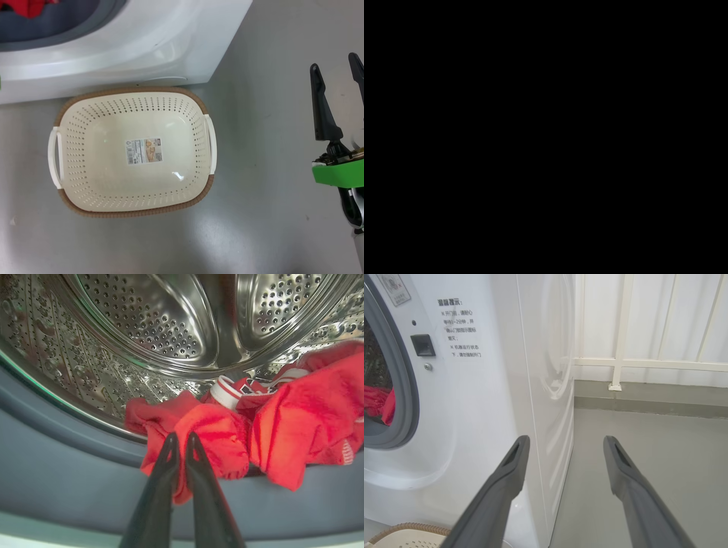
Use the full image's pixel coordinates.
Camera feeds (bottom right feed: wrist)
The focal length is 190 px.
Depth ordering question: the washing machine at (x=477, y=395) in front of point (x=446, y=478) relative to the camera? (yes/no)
Yes.
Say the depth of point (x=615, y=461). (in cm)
8.5cm.
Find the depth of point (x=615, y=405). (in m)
1.007m.
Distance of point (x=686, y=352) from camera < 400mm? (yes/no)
No.
